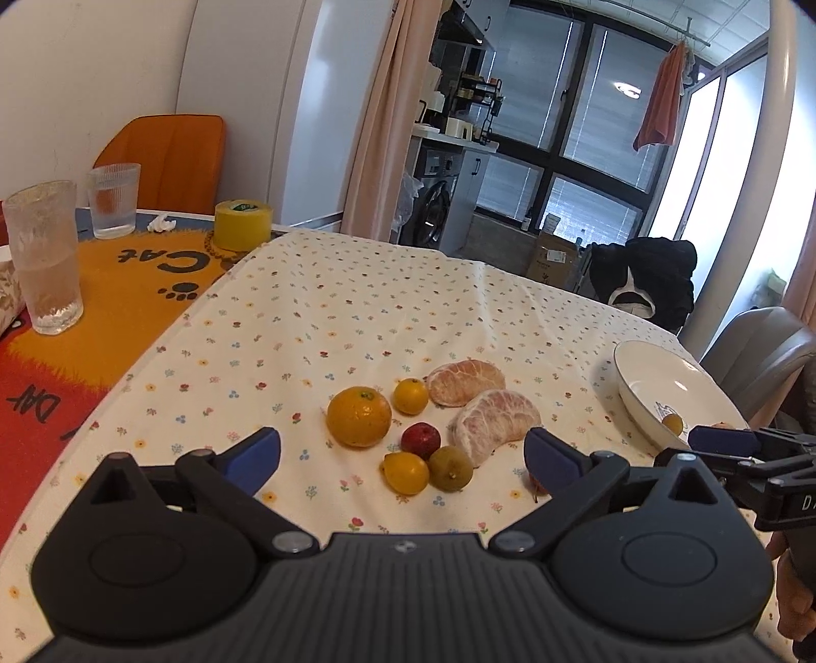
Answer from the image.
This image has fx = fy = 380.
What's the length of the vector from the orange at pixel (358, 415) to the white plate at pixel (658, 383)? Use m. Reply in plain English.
About 0.367 metres apart.
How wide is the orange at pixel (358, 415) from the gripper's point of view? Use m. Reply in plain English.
The orange at pixel (358, 415): about 0.039 metres.
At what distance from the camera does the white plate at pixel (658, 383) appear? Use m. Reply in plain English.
Looks like 0.379 metres.
